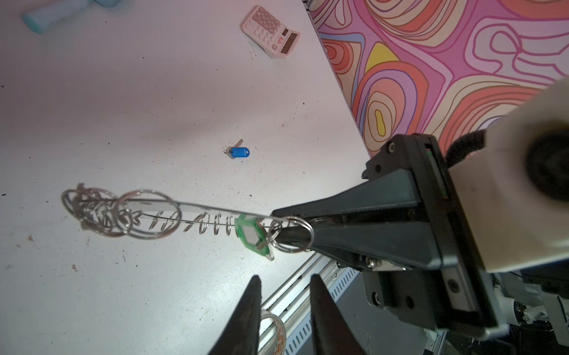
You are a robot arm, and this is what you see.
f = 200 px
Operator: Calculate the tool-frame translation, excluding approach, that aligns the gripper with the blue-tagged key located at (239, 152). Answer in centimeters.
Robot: left by 10.2 cm; down by 7.4 cm
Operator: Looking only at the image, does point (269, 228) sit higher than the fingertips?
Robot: yes
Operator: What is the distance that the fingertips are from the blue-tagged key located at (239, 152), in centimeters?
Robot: approx 38.8 cm
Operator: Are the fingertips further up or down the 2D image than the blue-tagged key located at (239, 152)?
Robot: down
